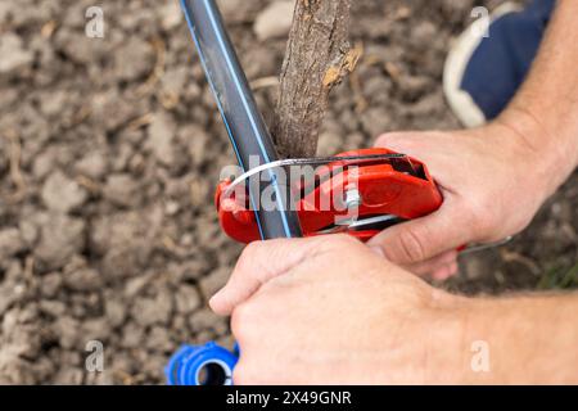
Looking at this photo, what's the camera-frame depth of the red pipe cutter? 552 mm
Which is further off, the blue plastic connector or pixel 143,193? pixel 143,193
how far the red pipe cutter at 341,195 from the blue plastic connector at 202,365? 145 mm
